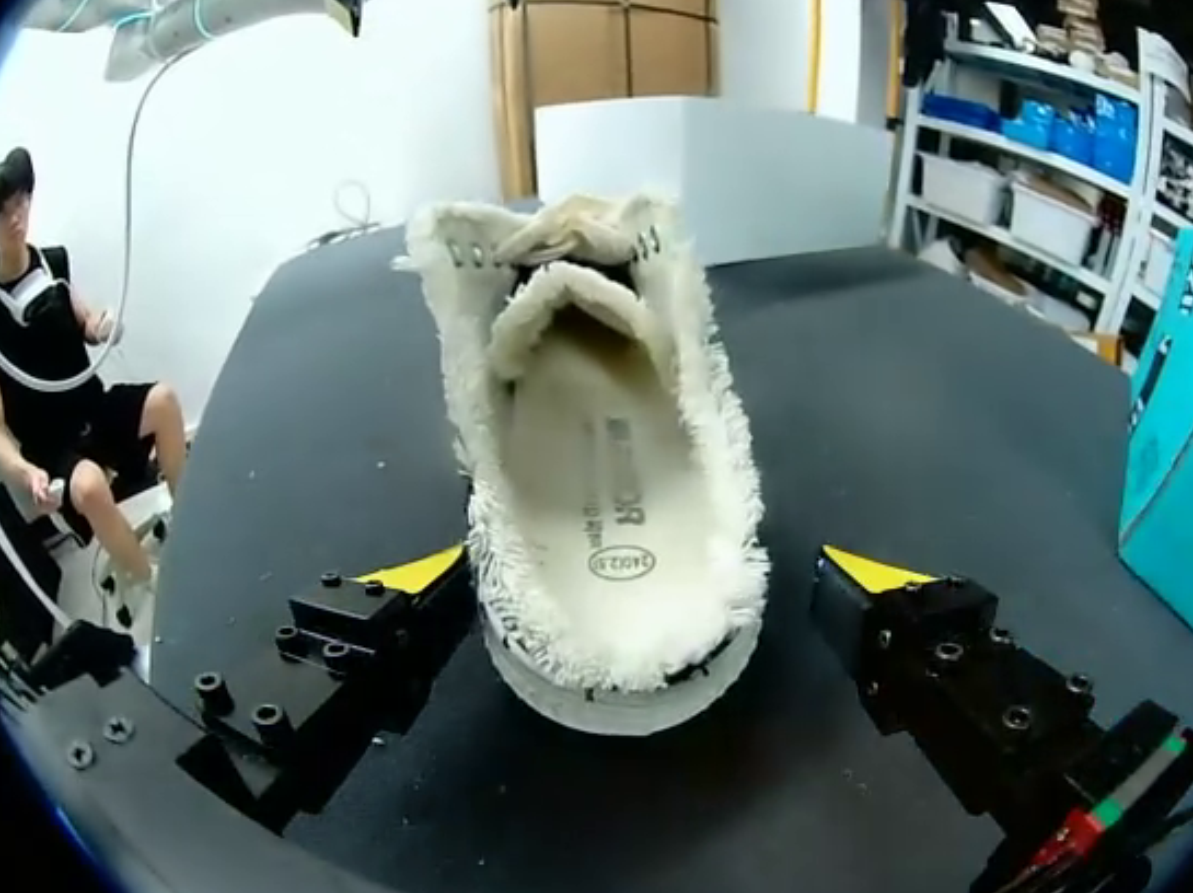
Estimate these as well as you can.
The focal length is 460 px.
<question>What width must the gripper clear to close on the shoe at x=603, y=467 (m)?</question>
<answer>~0.071 m</answer>
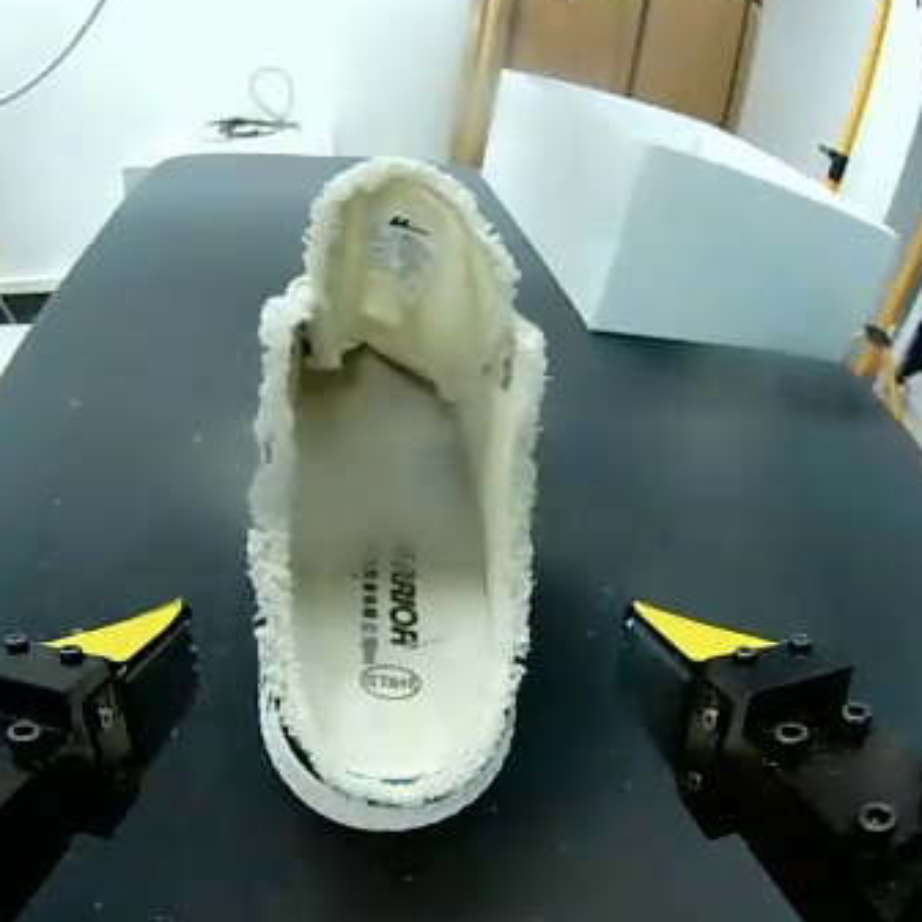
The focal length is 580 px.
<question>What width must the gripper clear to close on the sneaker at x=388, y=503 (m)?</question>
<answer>~0.079 m</answer>
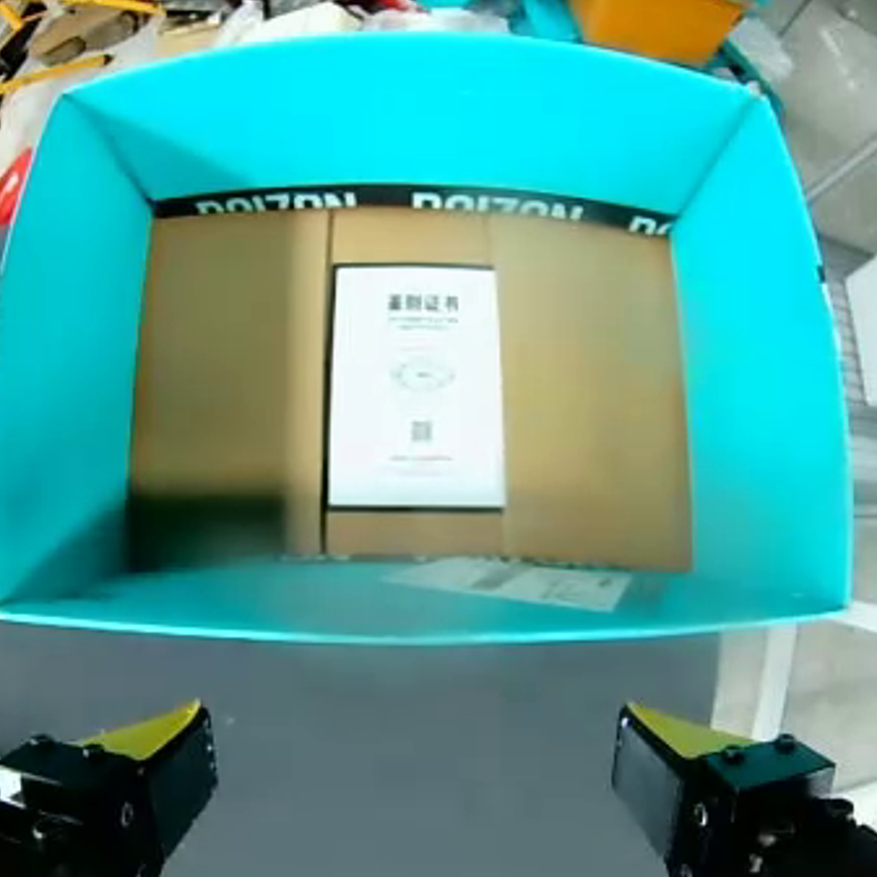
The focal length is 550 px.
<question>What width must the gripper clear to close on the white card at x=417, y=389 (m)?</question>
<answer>~0.109 m</answer>
